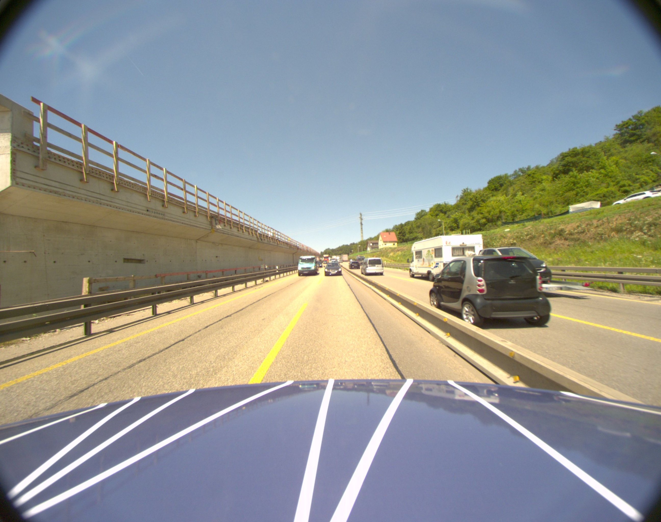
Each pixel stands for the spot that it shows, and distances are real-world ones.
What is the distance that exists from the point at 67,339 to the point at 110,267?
570cm

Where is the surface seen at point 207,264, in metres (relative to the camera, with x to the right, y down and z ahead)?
(-9.51, 0.05, 17.73)

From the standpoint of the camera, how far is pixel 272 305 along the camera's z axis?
9.08 meters

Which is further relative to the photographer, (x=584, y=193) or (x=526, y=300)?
(x=584, y=193)

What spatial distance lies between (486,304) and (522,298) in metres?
2.24

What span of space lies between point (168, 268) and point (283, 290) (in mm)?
6842

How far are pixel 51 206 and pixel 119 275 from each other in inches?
158

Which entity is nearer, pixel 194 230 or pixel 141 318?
pixel 141 318

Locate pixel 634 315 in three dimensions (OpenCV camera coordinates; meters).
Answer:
(7.81, 1.34, 5.99)

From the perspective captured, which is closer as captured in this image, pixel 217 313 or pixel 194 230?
pixel 217 313

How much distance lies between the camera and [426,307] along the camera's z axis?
7882mm

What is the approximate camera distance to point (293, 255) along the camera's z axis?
55.0 metres

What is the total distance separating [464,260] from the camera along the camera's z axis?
38.9 ft

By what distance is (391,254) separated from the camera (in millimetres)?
73048

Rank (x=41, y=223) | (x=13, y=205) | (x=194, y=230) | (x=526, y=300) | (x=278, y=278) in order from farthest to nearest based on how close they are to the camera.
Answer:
(x=278, y=278) → (x=194, y=230) → (x=41, y=223) → (x=13, y=205) → (x=526, y=300)

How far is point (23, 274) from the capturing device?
724 cm

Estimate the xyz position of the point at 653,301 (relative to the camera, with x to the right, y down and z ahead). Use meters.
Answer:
(10.01, 1.18, 7.23)

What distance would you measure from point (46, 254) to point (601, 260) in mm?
34862

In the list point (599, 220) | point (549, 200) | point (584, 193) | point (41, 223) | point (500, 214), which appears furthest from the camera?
point (500, 214)

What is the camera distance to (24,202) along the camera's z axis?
672 cm

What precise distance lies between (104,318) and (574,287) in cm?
937

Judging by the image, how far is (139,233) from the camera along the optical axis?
1159cm

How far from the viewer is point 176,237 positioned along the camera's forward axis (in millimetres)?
14191
